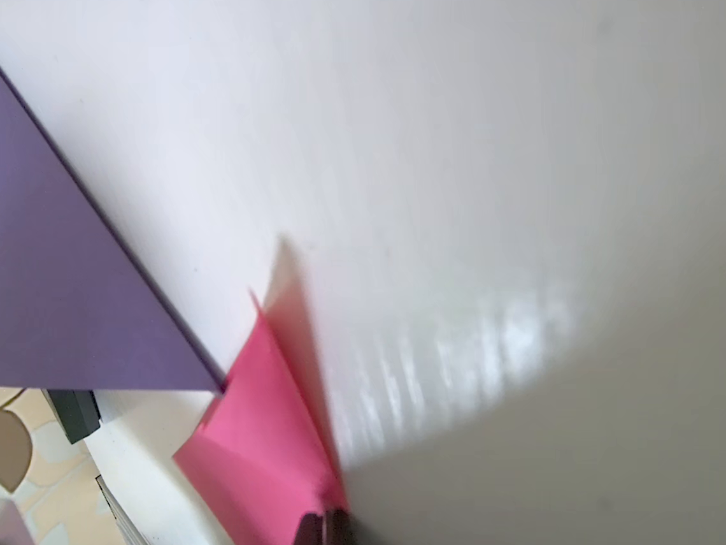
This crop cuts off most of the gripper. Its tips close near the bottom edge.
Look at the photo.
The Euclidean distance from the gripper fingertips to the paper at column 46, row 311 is 11cm.
